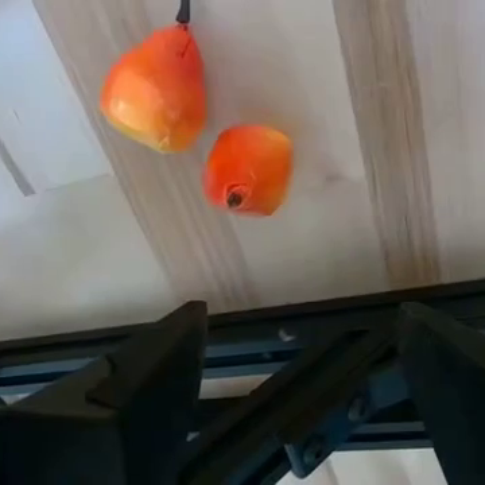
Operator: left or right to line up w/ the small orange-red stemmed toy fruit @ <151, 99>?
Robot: left
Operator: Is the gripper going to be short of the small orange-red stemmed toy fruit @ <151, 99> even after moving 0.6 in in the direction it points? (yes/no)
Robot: yes
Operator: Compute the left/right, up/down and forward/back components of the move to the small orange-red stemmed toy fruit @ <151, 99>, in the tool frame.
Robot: left 1.6 in, up 2.0 in and forward 1.2 in
